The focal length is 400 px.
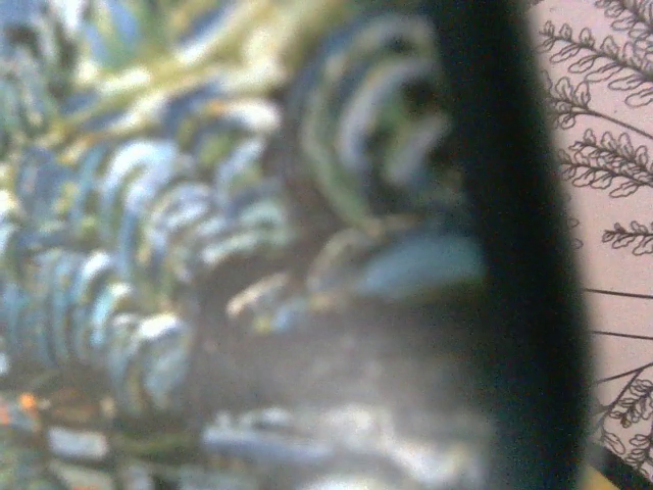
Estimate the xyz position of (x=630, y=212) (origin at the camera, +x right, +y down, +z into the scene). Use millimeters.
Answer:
(54, -6, 70)

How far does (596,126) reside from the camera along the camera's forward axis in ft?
0.233

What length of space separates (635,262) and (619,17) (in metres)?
0.043

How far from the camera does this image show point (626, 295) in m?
0.072

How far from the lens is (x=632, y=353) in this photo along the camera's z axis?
0.237ft

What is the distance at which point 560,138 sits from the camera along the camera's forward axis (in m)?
0.074

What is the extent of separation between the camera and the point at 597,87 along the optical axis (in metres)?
0.070

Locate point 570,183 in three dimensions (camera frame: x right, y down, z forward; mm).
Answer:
(45, -12, 74)

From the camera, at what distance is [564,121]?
0.073 m

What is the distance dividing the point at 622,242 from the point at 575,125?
0.023 m

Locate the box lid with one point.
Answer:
(255, 204)

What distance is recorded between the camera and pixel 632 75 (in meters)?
0.068

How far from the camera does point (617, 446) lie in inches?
2.96

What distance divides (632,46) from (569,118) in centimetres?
1.4

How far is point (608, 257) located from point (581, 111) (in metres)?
0.027
